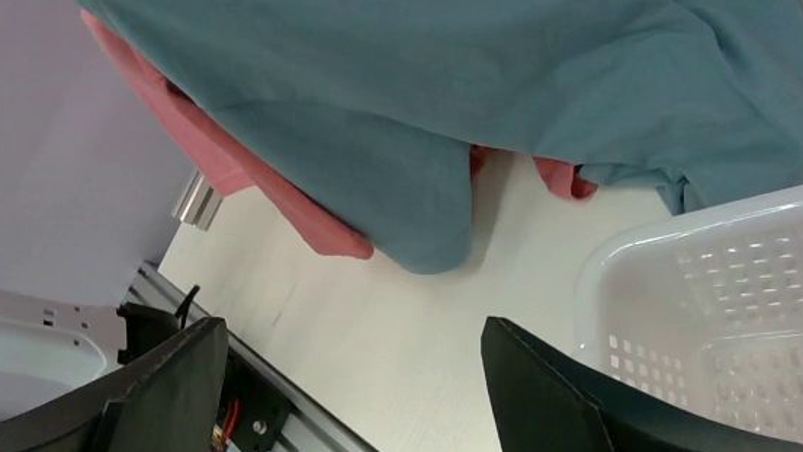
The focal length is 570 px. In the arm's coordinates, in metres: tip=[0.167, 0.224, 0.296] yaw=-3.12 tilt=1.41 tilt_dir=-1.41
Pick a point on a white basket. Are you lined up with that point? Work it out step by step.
White basket: pixel (696, 304)
Spot straight below the gripper: (654, 451)
Offset right in the picture ≈ 0.049 m
Offset up in the picture ≈ 0.070 m
Picture right, in the arm's axes = (cos(yaw), sin(yaw)) = (cos(-3.12), sin(-3.12)) = (-1.000, -0.022)
Picture up, in the arm's axes = (-sin(yaw), cos(yaw)) = (0.022, -1.000)
Move = offset right × picture right + offset up × picture up = 0.049 × (-1.000, -0.022) + 0.070 × (0.022, -1.000) = (-0.047, -0.071) m
Goal = tip + move = (0.167, 0.224) + (-0.047, -0.071) = (0.120, 0.153) m
Length of the move = √((-0.047)² + (-0.071)²) = 0.085 m
Lined up (within 0.02 m)? 0.085 ≥ 0.02, so no
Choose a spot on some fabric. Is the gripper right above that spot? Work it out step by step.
Fabric: pixel (625, 39)
Spot straight below the gripper: (654, 451)
Offset right in the picture ≈ 0.056 m (as if seen from straight overhead; perspective puts the point's pixel left of the landing spot)
Offset up in the picture ≈ 0.266 m
Picture right, in the arm's axes = (cos(yaw), sin(yaw)) = (cos(-3.12), sin(-3.12)) = (-1.000, -0.022)
Picture up, in the arm's axes = (-sin(yaw), cos(yaw)) = (0.022, -1.000)
Move = offset right × picture right + offset up × picture up = 0.056 × (-1.000, -0.022) + 0.266 × (0.022, -1.000) = (-0.050, -0.267) m
Goal = tip + move = (0.167, 0.224) + (-0.050, -0.267) = (0.117, -0.043) m
Length of the move = √((-0.050)² + (-0.267)²) = 0.272 m
Lined up (within 0.02 m)? 0.272 ≥ 0.02, so no
